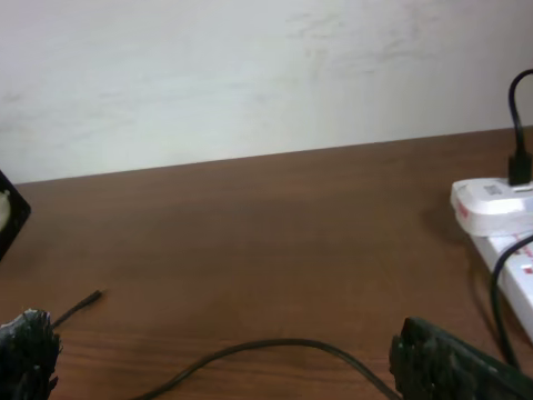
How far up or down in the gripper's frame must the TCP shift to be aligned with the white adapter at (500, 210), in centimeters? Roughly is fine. down: 6 centimeters
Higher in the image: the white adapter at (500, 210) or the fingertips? the white adapter at (500, 210)
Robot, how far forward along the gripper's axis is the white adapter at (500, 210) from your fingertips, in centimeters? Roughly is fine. 20 centimeters
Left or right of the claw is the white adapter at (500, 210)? right
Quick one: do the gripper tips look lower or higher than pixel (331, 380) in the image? higher
